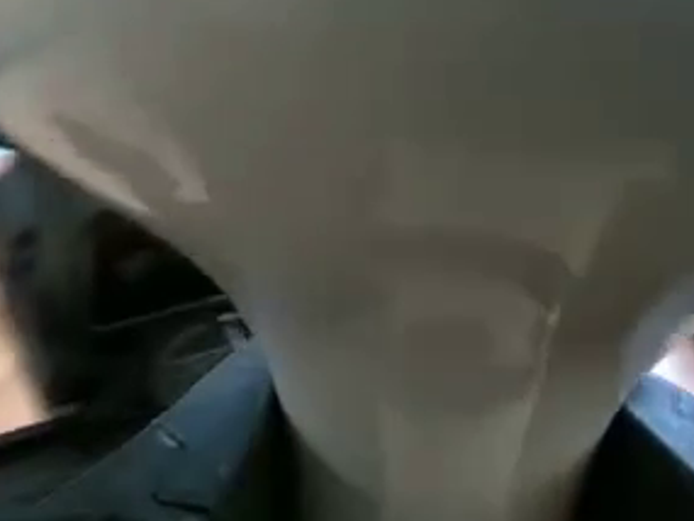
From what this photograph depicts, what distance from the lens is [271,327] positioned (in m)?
0.071

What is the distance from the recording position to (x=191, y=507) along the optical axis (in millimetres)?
64

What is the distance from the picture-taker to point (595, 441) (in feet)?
0.258

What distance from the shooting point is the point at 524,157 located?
0.051 meters

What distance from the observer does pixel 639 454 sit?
0.078 m

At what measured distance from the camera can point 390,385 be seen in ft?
0.226

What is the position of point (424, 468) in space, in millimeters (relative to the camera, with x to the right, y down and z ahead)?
(7, 20, 76)

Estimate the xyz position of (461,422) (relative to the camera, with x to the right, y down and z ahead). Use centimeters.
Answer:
(1.0, 1.4, 7.1)

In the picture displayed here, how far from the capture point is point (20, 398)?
47.9 cm

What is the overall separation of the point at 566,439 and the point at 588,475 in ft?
0.056

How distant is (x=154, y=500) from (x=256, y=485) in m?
0.018

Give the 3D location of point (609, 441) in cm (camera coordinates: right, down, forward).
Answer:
(2.8, 1.9, 8.4)

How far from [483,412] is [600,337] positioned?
13mm

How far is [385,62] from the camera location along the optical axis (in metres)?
0.048

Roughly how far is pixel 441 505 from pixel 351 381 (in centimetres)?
1.9

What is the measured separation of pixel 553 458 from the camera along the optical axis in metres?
0.077

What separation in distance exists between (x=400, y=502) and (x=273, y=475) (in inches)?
0.62
